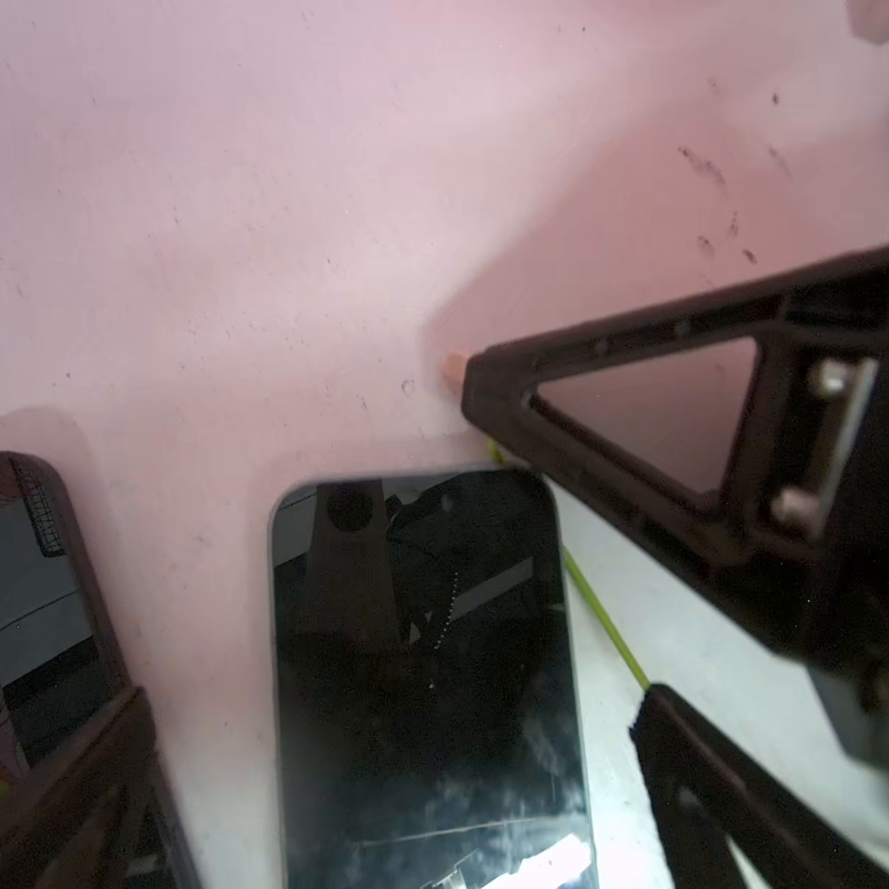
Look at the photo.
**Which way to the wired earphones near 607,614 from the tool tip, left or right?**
Right.

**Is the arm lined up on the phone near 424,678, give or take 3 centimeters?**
Yes.

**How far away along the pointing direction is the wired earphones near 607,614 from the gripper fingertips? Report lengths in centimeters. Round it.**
About 3 centimeters.

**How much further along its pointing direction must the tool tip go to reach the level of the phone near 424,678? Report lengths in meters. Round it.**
About 0.02 meters.

